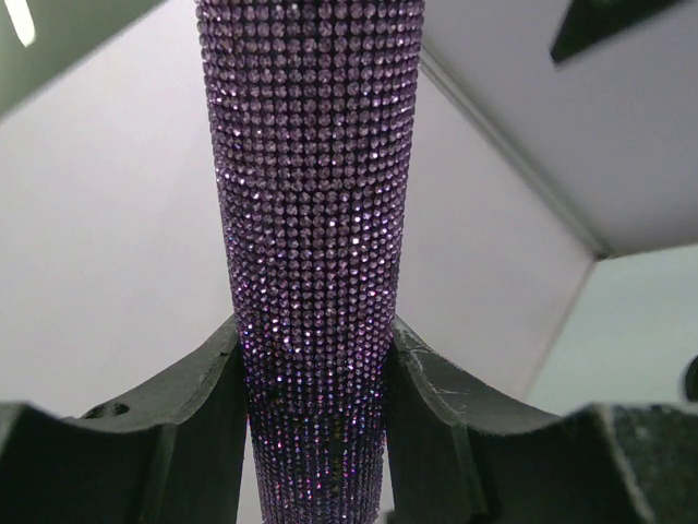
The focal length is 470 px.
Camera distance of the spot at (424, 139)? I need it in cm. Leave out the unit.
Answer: 93
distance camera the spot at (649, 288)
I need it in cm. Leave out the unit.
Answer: 86
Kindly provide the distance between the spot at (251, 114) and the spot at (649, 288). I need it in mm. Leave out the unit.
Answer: 954
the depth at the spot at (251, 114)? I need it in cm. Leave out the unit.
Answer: 8
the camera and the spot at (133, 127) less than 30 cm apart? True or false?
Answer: false
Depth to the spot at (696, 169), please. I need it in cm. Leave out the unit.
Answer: 81
